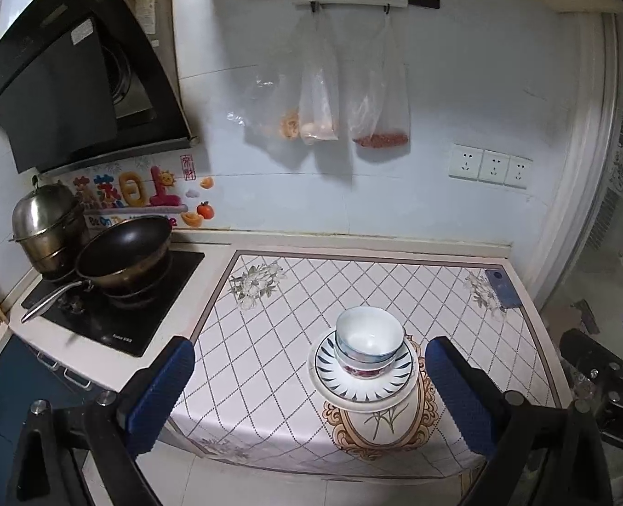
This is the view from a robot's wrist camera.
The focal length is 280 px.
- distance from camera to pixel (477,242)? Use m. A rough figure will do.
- It's about 0.77 m away.
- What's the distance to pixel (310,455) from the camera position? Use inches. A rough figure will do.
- 17 in, roughly.
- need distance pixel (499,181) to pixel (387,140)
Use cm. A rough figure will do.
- I get 35 cm.
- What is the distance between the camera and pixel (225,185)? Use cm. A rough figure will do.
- Its depth is about 77 cm.
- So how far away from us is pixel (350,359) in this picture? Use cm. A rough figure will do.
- Depth: 42 cm.
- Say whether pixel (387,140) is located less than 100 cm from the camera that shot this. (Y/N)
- Y
